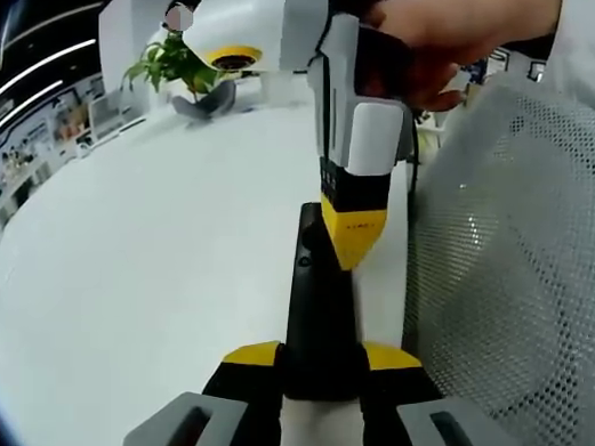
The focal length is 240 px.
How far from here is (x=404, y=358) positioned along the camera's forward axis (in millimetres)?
77

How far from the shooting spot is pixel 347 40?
0.215 feet

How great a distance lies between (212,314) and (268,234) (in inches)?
3.25

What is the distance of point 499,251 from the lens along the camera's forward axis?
98mm

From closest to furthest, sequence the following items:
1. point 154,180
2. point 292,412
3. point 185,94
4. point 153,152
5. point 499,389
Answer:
point 499,389
point 292,412
point 154,180
point 153,152
point 185,94

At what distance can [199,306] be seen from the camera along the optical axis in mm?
152

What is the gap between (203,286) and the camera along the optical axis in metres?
0.165

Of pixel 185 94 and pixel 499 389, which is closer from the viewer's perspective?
pixel 499 389

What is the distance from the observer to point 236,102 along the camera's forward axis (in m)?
0.684

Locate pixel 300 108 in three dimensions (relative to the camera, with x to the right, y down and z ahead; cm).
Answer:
(0.3, -26.9, 52.6)

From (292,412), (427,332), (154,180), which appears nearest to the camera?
(292,412)

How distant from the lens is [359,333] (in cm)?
12.8

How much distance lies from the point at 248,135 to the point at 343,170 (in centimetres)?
35.2

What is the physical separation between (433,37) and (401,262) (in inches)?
5.85

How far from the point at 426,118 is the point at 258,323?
118.8 centimetres

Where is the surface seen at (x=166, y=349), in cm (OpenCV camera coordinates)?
(-8.8, 8.2, 12.5)

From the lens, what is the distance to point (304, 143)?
351 mm

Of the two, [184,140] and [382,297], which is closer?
[382,297]

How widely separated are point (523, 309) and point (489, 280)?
3.1cm

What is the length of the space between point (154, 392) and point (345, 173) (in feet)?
0.544

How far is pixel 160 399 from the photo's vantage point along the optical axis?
0.098 m

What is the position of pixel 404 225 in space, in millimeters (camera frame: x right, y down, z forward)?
(92, 2, 194)

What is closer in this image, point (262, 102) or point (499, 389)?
point (499, 389)
